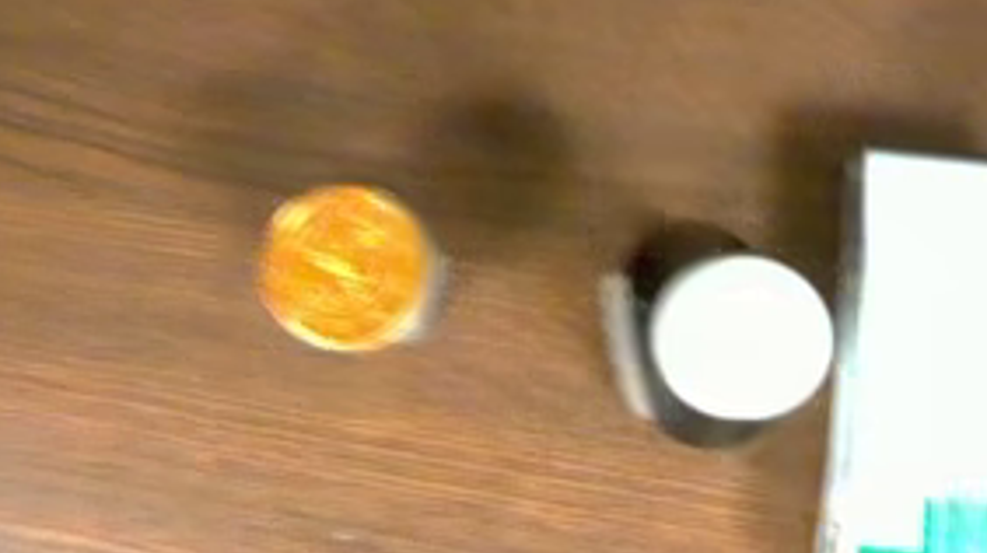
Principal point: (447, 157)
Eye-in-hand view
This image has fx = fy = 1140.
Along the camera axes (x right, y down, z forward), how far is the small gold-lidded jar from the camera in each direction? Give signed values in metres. (-0.023, 0.025, 0.278)
